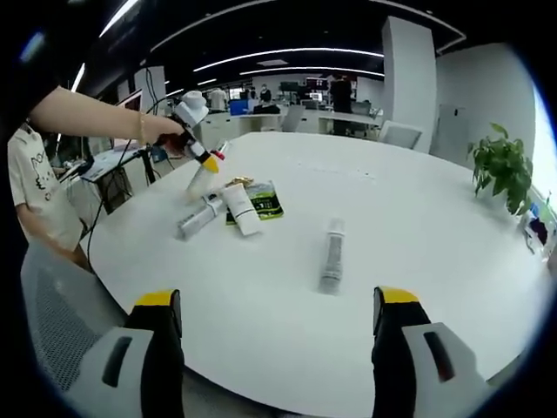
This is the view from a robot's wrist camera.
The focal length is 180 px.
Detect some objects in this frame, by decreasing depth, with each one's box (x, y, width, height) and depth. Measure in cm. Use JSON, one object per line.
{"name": "computer monitor", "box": [229, 87, 15, 13], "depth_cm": 505.6}
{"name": "computer monitor", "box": [279, 82, 20, 10], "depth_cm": 469.9}
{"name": "computer monitor", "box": [305, 78, 23, 13], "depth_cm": 422.9}
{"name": "gray mesh chair", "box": [300, 99, 19, 11], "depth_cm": 360.1}
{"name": "gray mesh chair", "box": [351, 102, 21, 14], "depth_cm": 325.4}
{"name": "white office chair", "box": [282, 105, 23, 27], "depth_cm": 203.4}
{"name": "white office chair", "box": [378, 120, 45, 30], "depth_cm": 97.2}
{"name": "green snack packet", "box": [225, 180, 59, 45], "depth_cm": 43.2}
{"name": "white squeeze tube", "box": [221, 184, 40, 52], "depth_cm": 35.2}
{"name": "white squeeze tube", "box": [320, 218, 25, 75], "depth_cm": 21.9}

